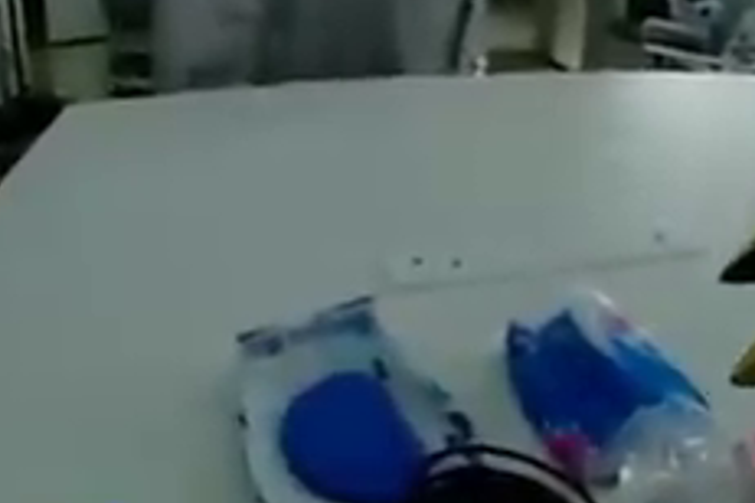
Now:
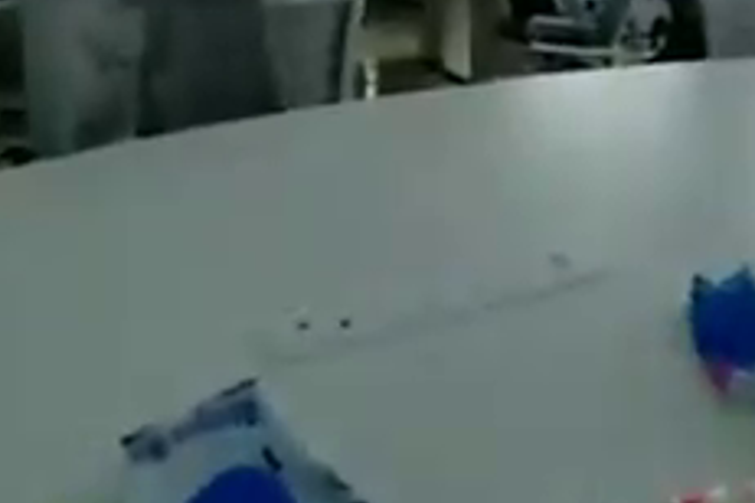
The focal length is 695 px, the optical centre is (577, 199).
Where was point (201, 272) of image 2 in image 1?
[323, 205]
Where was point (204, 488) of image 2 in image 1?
[311, 387]
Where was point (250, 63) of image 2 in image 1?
[369, 28]
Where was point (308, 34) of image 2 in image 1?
[431, 7]
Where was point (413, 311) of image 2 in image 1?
[523, 259]
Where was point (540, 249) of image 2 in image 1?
[645, 221]
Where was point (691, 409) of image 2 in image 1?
out of view
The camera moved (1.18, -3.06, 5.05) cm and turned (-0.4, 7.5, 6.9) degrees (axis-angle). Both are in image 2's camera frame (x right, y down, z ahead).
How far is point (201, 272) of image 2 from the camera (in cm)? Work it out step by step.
In image 1: (323, 205)
Lens distortion: too large to triangulate
Depth ≈ 56.3 cm
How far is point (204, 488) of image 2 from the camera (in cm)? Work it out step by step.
In image 1: (311, 387)
Lens distortion: too large to triangulate
Depth ≈ 34.5 cm
